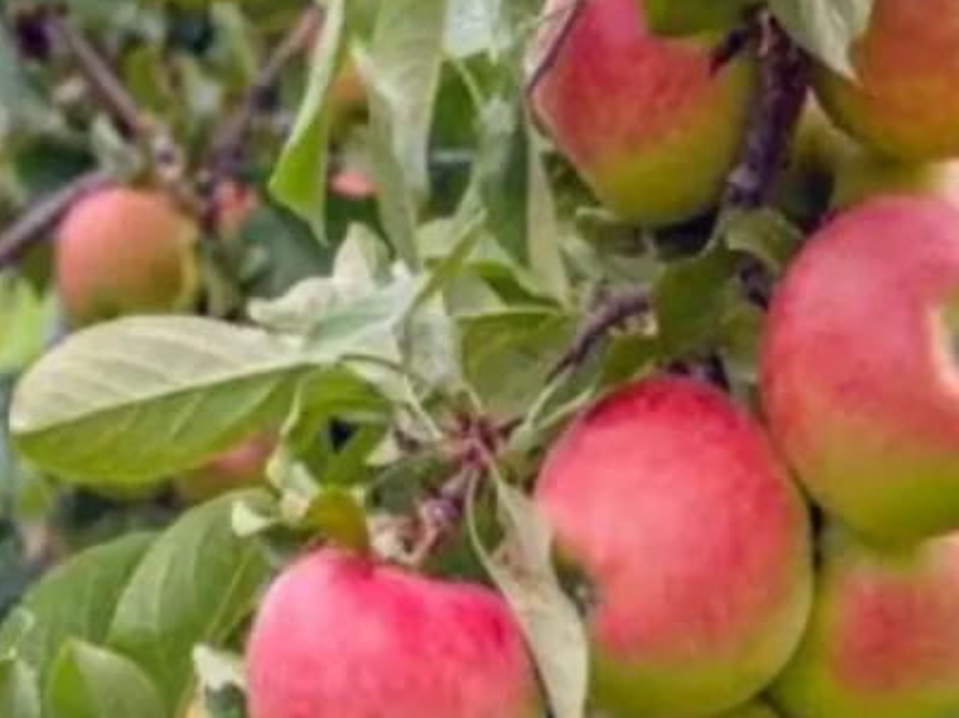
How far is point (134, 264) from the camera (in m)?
1.43
